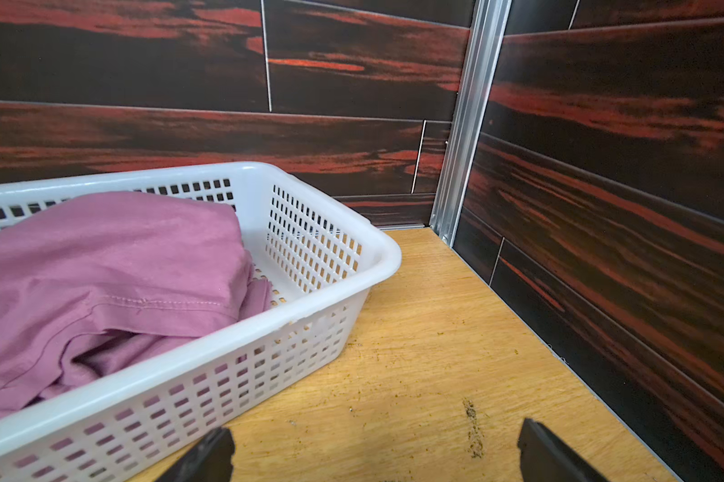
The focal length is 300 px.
L/R offset from the fingertips to the white basket at (27, 467) ... Left: 0.146 m
the white basket at (27, 467) camera range ... 0.130 m
Vertical direction from the gripper's centerline to the white basket at (27, 467) in wrist view ... Down
